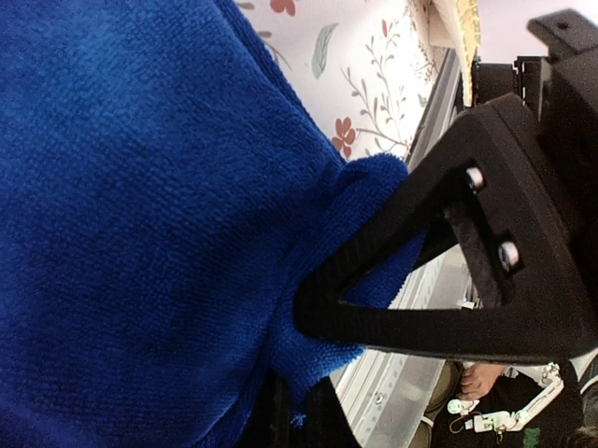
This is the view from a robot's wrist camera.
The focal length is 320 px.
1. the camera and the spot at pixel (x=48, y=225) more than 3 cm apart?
Yes
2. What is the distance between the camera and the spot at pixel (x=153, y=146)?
Its depth is about 6.3 cm.
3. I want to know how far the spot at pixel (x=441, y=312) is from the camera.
Looks like 6.4 cm.
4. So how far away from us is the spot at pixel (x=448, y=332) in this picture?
Estimated at 6.1 cm.
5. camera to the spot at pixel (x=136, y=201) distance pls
The camera is 6.2 cm from the spot at pixel (x=136, y=201).
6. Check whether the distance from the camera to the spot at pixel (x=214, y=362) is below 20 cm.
Yes
